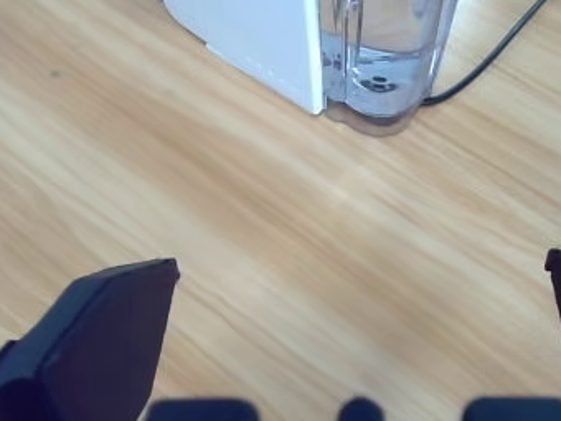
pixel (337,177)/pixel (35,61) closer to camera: pixel (337,177)
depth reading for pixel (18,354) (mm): 79
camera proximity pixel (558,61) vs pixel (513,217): pixel (513,217)
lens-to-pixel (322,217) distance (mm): 389
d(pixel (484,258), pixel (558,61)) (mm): 214
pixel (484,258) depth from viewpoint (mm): 357
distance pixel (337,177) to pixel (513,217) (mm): 146
